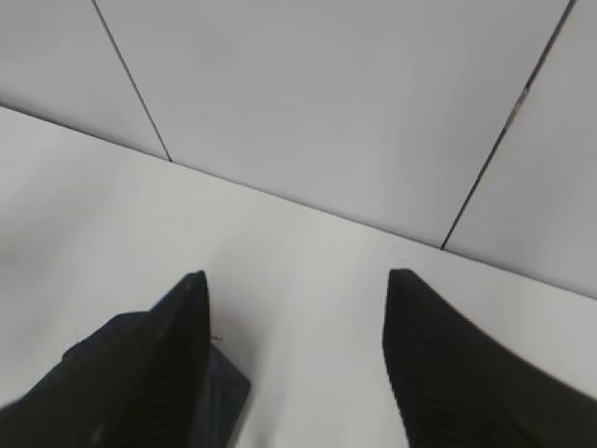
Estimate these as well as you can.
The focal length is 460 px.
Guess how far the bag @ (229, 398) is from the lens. 483 mm
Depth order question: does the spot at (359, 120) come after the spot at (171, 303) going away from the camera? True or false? True
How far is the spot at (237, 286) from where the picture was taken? 578 mm
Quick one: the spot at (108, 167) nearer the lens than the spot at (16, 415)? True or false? False
